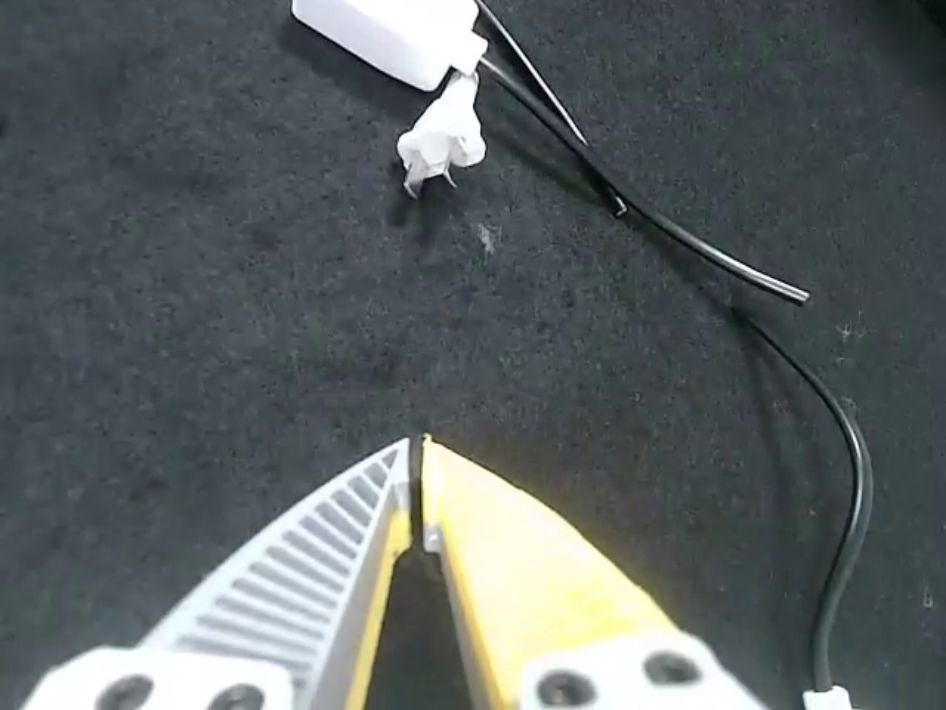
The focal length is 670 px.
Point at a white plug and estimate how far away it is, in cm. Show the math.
Pixel: (445, 139)
Endpoints: (421, 116), (477, 164)
Span in the image = √((477 - 421)² + (164 - 116)²) = 74 px
Actual span ≈ 2.1 cm
Depth = focal length · actual span / span in the image = 670 · 2.1 / 74 = 19.0 cm
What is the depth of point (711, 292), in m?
0.226
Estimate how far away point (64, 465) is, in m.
0.143
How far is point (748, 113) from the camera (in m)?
0.265
